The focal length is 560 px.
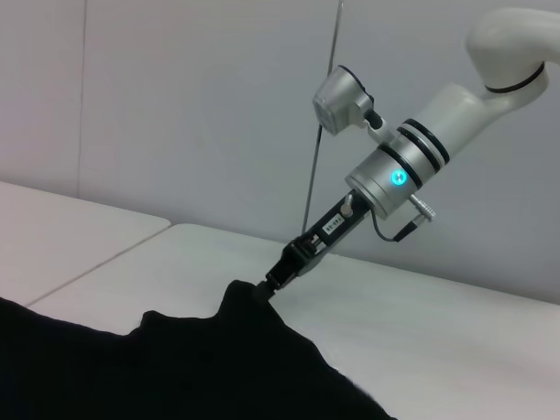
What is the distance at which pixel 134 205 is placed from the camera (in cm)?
87.5

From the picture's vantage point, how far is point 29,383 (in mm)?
415

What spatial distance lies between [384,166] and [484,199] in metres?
0.32

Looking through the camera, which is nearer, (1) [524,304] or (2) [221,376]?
(2) [221,376]

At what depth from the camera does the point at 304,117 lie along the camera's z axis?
78.5 cm

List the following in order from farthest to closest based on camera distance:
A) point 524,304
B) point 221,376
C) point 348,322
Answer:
point 524,304, point 348,322, point 221,376

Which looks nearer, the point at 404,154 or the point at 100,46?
the point at 404,154

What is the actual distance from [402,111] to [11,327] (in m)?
0.53

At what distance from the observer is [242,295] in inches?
22.19

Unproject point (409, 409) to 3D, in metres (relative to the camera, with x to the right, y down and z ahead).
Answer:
(0.106, 0.165, 0.463)

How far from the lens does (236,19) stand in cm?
77.4

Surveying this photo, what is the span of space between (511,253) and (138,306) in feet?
1.64

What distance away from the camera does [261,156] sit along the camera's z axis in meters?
0.81

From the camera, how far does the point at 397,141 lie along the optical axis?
49.8 cm

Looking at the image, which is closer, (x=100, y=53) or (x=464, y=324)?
(x=464, y=324)

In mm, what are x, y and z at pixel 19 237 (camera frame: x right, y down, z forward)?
(-322, 34, 693)

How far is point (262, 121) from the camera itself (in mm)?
799

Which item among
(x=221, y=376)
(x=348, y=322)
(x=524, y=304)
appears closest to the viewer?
(x=221, y=376)

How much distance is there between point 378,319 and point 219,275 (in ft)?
0.64

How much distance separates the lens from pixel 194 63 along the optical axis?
31.54 inches

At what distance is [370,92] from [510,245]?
11.03 inches

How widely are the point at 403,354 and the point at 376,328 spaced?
2.05 inches

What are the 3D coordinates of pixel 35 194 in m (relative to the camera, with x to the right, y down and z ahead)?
(-0.377, -0.024, 0.865)
